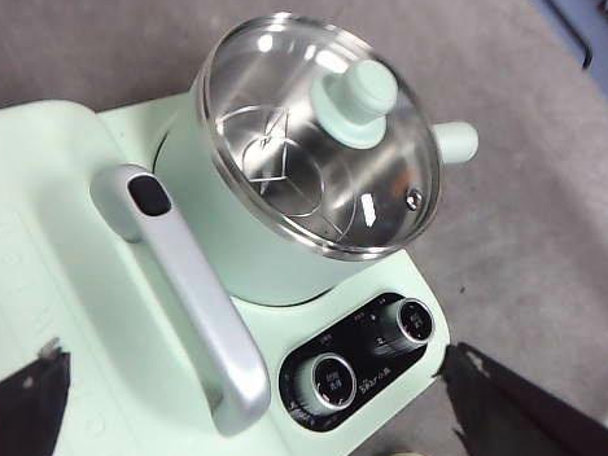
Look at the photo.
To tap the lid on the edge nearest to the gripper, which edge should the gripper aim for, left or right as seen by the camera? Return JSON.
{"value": "left"}
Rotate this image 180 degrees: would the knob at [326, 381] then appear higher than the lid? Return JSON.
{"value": "yes"}
